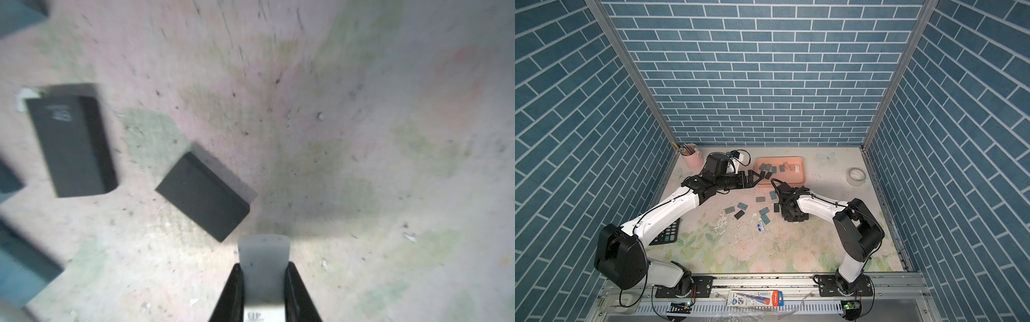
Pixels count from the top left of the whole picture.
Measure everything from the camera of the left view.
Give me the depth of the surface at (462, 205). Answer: 118 mm
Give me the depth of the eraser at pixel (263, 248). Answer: 84 mm
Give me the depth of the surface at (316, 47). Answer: 92 mm
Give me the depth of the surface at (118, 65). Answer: 88 mm
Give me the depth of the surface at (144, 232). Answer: 108 mm
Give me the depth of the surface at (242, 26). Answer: 87 mm
